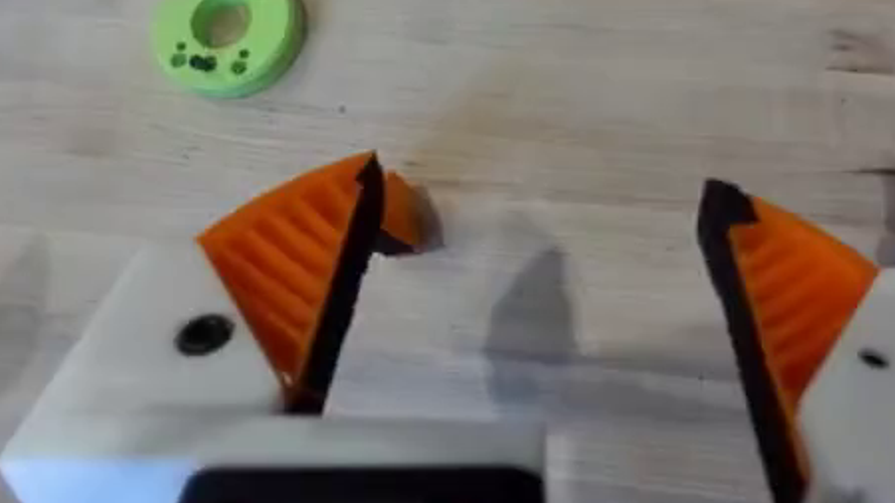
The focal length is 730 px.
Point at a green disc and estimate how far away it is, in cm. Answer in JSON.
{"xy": [229, 14], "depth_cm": 46.1}
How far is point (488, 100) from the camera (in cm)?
43.5
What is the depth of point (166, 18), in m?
0.445
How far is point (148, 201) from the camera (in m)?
0.435
